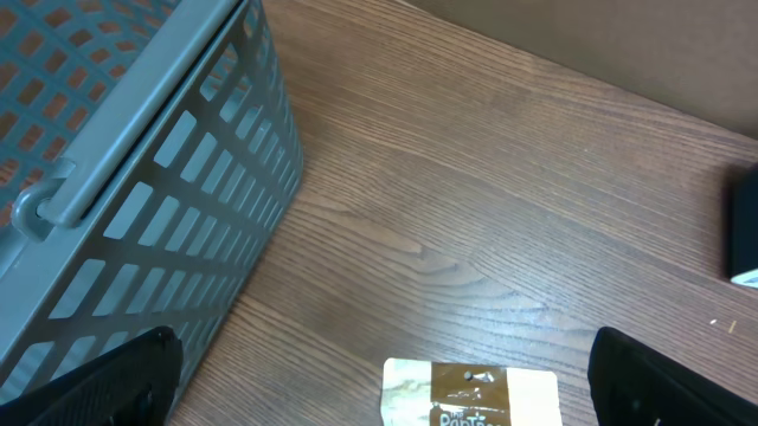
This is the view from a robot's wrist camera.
Looking down the gripper's axis, how far ahead of the tips is the grey basket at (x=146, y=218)?
A: 4.0 cm
B: 2.0 cm
C: 7.7 cm
Answer:
C
Is the grey basket positioned to the left or right of the gripper in this frame?
A: left
B: right
Answer:
A
